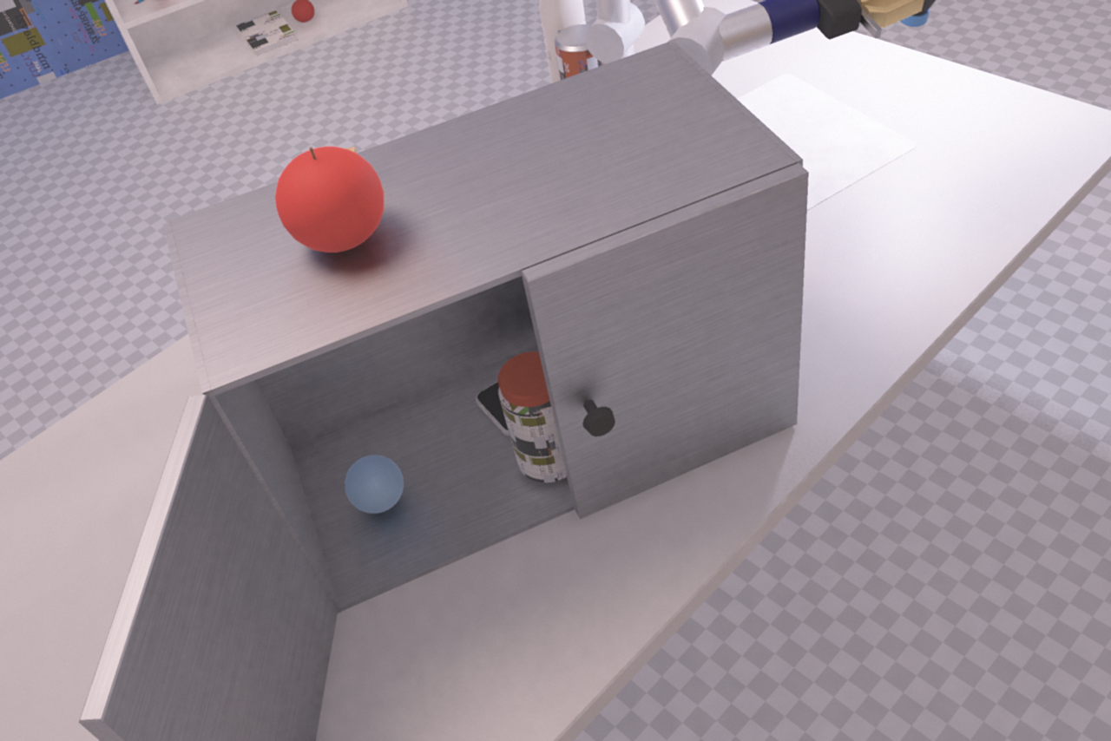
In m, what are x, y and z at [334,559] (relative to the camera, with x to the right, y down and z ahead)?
(-0.212, 0.181, 0.975)

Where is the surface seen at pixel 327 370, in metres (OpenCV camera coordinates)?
(-0.232, 0.000, 1.035)

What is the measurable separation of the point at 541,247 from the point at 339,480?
15.74 inches

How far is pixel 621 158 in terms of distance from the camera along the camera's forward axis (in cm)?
83.1

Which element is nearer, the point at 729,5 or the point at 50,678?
the point at 50,678

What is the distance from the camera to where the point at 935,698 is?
4.653ft

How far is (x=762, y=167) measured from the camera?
79.6 centimetres

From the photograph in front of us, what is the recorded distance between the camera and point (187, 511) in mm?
671

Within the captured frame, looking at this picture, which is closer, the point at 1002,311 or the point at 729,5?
the point at 729,5

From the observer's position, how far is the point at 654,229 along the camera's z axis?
76.5cm

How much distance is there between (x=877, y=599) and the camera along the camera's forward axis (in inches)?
60.30

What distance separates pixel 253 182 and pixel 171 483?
2007 millimetres

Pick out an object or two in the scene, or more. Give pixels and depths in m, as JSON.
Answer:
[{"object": "ball", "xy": [374, 484], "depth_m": 0.966}]

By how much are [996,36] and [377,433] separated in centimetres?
210.2

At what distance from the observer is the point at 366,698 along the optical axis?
87.9 cm

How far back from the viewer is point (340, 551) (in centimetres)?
98.0

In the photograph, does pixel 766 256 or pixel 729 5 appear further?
pixel 729 5

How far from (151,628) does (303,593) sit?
0.251 meters
